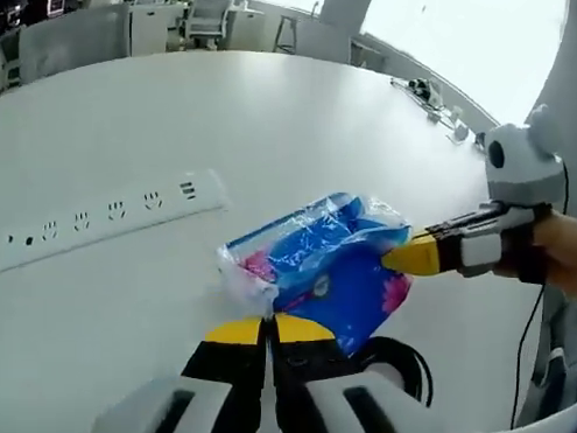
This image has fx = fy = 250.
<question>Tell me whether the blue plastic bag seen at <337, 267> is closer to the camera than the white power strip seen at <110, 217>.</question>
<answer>yes</answer>
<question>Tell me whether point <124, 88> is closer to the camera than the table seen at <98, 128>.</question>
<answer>no</answer>
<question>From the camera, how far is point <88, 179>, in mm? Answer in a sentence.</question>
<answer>The depth of point <88, 179> is 216 millimeters.</answer>
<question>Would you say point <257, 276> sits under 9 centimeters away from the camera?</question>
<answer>no</answer>
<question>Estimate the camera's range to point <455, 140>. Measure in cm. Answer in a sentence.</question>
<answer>The camera sees point <455, 140> at a depth of 77.2 centimeters.</answer>
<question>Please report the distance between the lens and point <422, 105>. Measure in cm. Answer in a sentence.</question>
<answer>The camera sees point <422, 105> at a depth of 95.3 centimeters.</answer>
